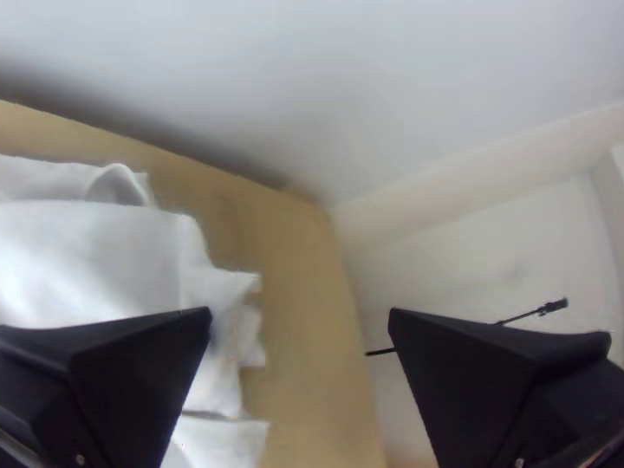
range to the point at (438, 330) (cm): 8
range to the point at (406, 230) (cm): 153
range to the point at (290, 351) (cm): 37
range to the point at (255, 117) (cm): 44
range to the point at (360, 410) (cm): 47
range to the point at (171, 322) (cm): 7
